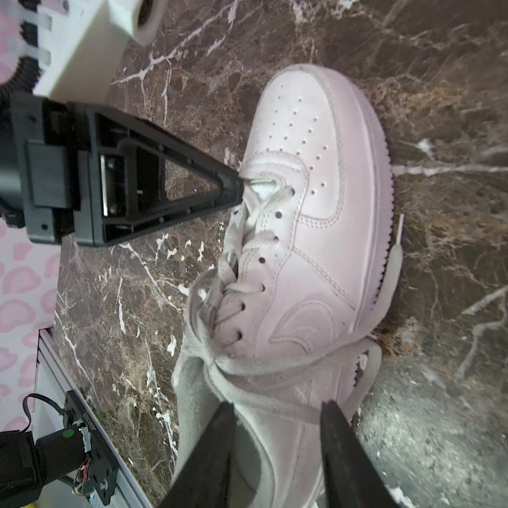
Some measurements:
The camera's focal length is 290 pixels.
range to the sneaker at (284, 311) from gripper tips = 0.066 m
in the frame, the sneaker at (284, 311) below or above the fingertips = above
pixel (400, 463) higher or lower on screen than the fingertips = lower
